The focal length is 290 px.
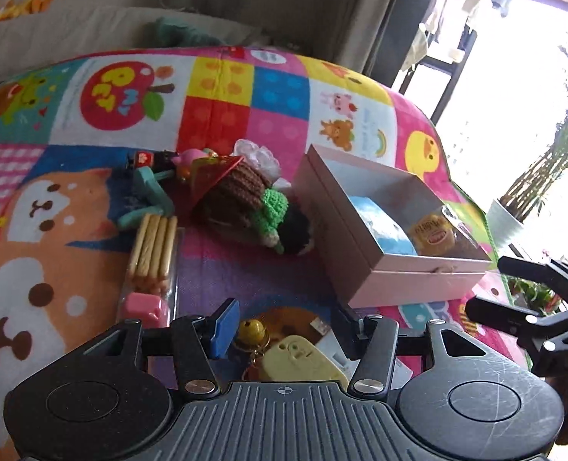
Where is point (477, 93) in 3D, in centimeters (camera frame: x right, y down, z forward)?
(182.0, -129.3, 200.0)

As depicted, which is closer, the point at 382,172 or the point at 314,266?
the point at 314,266

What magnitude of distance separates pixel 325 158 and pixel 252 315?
0.23 m

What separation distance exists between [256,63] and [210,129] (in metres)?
0.17

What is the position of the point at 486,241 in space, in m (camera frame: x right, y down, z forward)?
(0.420, 0.021, 0.488)

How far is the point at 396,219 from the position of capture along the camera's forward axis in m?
0.42

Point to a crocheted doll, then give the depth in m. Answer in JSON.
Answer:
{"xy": [245, 196], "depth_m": 0.240}

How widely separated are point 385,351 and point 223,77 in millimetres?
444

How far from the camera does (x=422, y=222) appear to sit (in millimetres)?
332

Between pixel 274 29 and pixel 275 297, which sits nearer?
pixel 275 297

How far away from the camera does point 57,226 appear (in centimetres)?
20.3

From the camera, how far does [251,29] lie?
0.88m

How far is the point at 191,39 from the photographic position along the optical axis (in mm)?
724

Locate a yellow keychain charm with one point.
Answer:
(296, 359)

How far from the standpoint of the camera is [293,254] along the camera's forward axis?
27.9cm

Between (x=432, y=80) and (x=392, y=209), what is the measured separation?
293.7cm

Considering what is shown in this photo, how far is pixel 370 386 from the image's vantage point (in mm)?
62

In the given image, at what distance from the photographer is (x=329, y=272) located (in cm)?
27.4

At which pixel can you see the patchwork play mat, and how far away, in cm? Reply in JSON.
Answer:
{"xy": [214, 116], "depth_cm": 39.1}

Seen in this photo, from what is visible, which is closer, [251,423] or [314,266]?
[251,423]

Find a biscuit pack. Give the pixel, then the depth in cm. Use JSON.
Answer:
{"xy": [153, 246], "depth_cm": 20.4}
